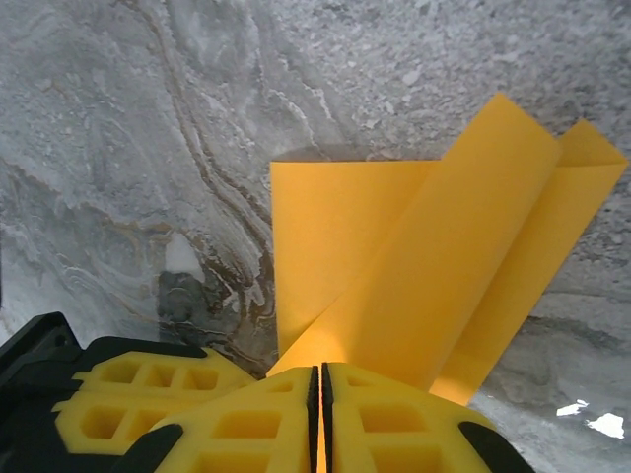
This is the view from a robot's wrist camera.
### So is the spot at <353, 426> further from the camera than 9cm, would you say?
no

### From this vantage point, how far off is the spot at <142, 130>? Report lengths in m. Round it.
about 0.14m

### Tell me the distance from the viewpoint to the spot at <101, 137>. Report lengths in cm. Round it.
about 16cm

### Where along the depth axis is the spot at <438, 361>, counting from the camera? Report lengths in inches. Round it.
about 3in

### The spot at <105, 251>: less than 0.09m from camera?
no

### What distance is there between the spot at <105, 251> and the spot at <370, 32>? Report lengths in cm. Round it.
about 15cm

